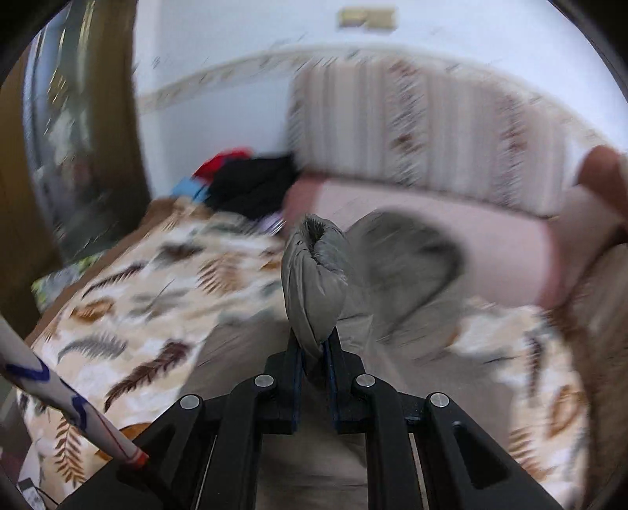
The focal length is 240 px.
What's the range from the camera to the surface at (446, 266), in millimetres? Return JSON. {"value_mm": 384}
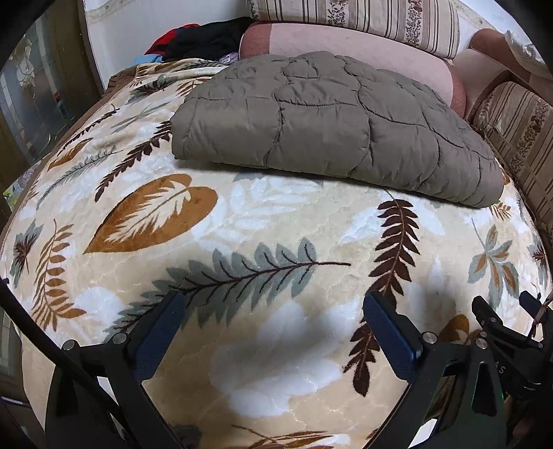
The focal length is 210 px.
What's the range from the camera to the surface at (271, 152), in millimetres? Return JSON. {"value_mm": 210}
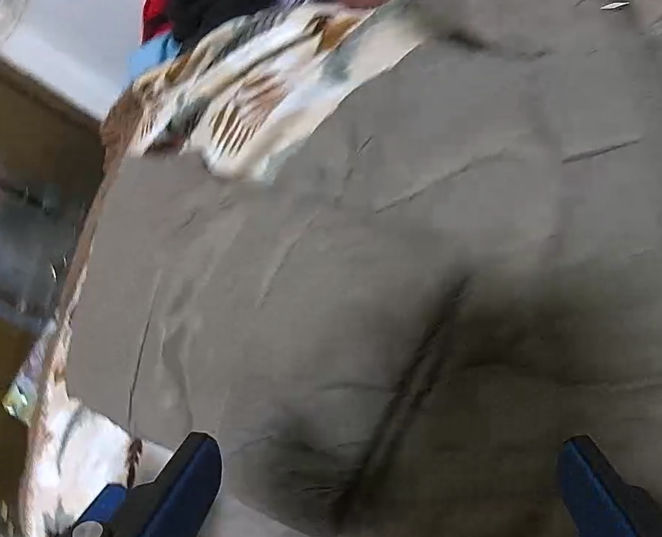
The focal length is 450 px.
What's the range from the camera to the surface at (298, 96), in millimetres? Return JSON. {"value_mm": 391}
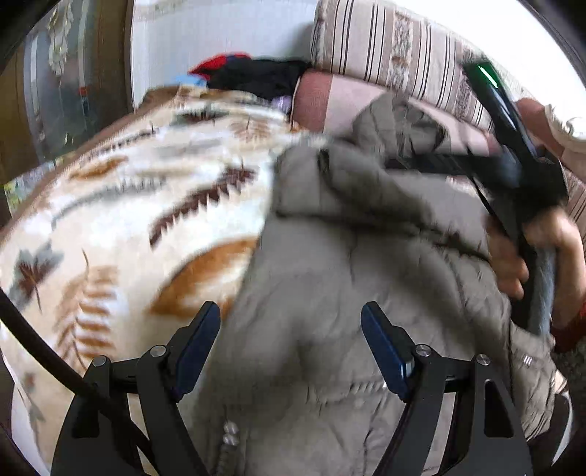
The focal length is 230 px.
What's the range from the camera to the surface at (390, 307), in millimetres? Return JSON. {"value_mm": 193}
